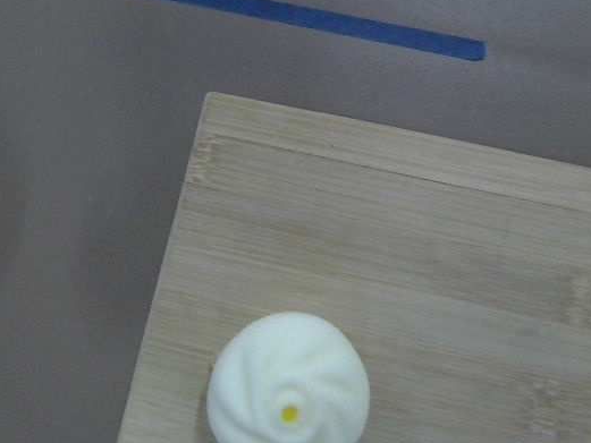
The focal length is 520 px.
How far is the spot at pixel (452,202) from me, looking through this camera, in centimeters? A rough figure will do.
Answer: approx. 22 cm
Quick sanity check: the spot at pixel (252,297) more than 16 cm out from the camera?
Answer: yes
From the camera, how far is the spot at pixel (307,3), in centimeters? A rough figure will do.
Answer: approx. 24 cm
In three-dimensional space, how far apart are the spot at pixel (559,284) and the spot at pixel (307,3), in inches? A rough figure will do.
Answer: approx. 7 in
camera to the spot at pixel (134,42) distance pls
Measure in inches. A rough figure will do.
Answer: approx. 10 in
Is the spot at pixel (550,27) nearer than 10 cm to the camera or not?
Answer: no
